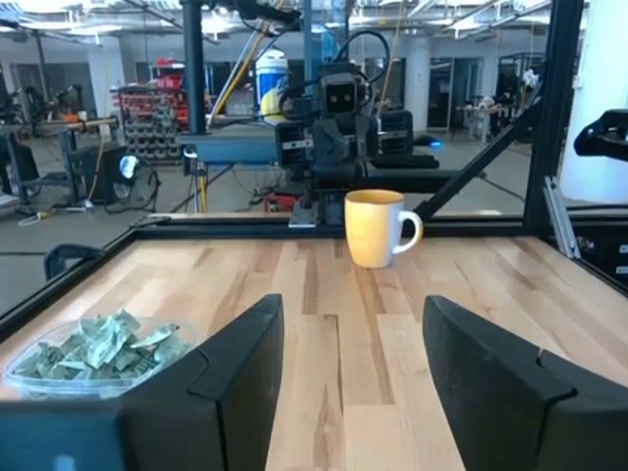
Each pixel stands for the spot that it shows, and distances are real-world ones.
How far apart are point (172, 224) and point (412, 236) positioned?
344 mm

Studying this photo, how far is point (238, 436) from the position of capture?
6.5 centimetres

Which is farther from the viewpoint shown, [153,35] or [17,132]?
[153,35]

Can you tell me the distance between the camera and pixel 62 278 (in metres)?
0.45

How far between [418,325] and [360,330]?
2.10 inches

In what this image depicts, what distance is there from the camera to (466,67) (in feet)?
10.74

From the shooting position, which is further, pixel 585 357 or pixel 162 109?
pixel 162 109

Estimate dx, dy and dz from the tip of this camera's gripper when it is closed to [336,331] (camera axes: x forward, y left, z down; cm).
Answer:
(26.7, -1.0, 6.5)

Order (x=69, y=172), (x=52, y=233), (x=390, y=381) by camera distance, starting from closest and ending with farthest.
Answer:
1. (x=390, y=381)
2. (x=52, y=233)
3. (x=69, y=172)

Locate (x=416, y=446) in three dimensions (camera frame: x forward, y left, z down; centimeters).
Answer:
(26.5, -6.5, 13.4)

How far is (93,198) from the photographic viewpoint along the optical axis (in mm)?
3201

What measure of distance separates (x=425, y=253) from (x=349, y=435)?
294 millimetres

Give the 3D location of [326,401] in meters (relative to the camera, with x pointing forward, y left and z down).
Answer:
(0.301, -0.009, 0.118)

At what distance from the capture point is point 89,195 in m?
3.18

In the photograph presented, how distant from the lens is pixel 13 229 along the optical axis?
2.81 metres

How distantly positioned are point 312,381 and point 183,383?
0.895 ft

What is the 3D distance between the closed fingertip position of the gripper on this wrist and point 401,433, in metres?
0.20

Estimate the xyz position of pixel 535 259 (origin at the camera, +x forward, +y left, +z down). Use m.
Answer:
(0.499, -0.263, 0.029)

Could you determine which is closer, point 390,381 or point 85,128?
point 390,381

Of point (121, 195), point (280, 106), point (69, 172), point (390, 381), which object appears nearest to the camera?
point (390, 381)

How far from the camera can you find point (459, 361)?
8.4cm

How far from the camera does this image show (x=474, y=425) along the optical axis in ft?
0.26

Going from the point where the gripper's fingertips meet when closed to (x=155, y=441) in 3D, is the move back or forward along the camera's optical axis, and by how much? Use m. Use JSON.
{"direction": "back", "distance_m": 0.070}

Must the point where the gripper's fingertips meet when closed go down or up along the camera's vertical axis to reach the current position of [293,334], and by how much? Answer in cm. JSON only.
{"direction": "down", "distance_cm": 6.7}

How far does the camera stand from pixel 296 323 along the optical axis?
1.270 ft

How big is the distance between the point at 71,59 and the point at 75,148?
0.88 meters

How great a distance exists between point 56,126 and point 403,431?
3.70 m
